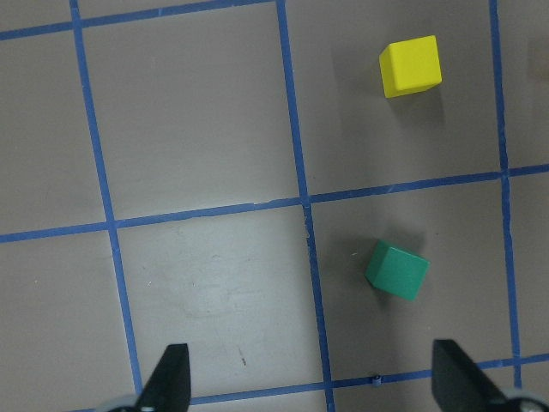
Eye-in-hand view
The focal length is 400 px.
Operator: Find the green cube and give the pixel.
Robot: column 396, row 270
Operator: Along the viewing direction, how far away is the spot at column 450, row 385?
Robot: 13.0 cm.
